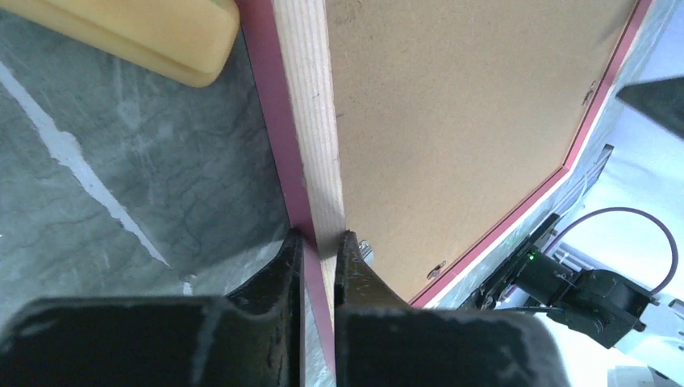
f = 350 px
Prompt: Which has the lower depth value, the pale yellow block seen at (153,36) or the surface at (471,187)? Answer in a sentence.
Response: Between the pale yellow block seen at (153,36) and the surface at (471,187), the one that comes first in depth is the pale yellow block seen at (153,36).

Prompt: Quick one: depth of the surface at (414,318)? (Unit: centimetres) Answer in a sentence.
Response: The depth of the surface at (414,318) is 3.3 cm.

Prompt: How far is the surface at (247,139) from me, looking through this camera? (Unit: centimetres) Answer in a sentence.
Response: The surface at (247,139) sits 11.5 cm from the camera.

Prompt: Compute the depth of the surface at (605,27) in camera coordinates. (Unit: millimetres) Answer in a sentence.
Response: Measured from the camera, the surface at (605,27) is 277 mm away.

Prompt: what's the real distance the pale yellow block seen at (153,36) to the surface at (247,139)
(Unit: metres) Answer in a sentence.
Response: Measured point to point, the pale yellow block seen at (153,36) and the surface at (247,139) are 0.048 m apart.

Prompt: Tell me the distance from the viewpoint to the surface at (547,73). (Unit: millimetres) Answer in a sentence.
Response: The z-distance from the camera to the surface at (547,73) is 247 mm.

